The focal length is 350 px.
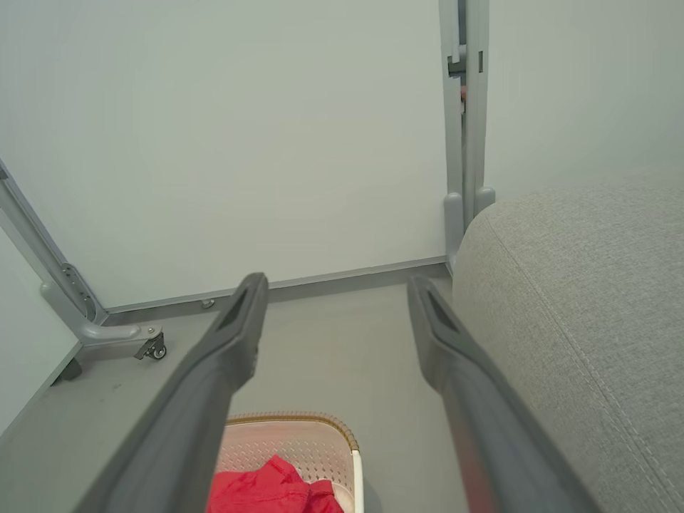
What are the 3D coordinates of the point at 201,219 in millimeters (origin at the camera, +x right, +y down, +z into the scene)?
(-312, -82, 766)

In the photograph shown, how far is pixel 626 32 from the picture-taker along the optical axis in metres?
0.581

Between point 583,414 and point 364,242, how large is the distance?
0.587 m

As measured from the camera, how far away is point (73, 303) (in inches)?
30.92

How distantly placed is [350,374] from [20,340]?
0.664 metres

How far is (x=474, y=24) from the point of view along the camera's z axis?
0.584 meters

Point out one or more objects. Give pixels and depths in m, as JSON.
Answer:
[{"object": "seat", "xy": [617, 314], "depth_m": 0.270}, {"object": "basket", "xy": [303, 434], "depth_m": 0.459}, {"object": "clothing", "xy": [268, 488], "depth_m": 0.433}]

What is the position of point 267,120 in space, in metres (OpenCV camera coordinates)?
(-0.142, -0.261, 0.659)

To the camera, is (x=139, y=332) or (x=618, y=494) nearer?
(x=618, y=494)

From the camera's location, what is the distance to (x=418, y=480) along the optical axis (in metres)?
0.496

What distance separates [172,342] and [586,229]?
0.863 meters

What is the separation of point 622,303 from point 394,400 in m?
0.417

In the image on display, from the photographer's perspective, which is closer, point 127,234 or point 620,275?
point 620,275

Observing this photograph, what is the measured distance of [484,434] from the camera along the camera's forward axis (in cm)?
6.5

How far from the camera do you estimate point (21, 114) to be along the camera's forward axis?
2.086ft

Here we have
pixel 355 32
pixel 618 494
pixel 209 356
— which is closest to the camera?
pixel 209 356

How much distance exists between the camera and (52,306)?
0.728 metres

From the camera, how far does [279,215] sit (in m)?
0.765
